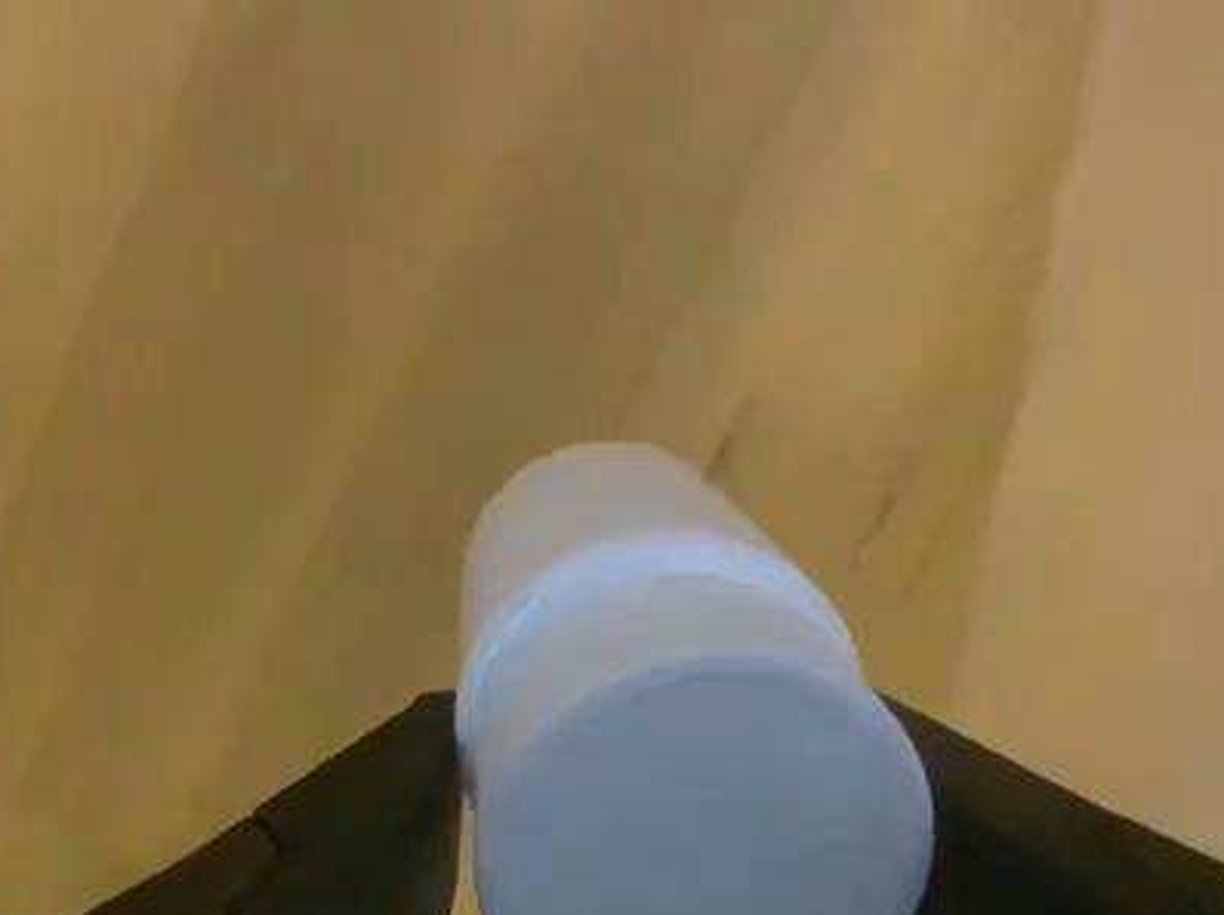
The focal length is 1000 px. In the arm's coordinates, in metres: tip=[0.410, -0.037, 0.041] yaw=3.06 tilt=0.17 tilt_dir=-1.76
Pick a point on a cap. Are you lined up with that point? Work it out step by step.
Cap: at (504, 663)
Going straight down, the gripper lands at: (654, 726)
Offset right in the picture ≈ -0.015 m
Offset up in the picture ≈ 0.013 m
Picture right, in the arm's axes = (cos(yaw), sin(yaw)) = (cos(3.06), sin(3.06)) = (-0.997, 0.082)
Picture up, in the arm's axes = (-sin(yaw), cos(yaw)) = (-0.082, -0.997)
Move = offset right × picture right + offset up × picture up = -0.015 × (-0.997, 0.082) + 0.013 × (-0.082, -0.997) = (0.014, -0.014) m
Target = tip + move = (0.410, -0.037) + (0.014, -0.014) = (0.424, -0.051) m
Distance to move = √(0.014² + (-0.014)²) = 0.01980 m
Lined up (within 0.02 m)? 0.01980 < 0.02, so yes
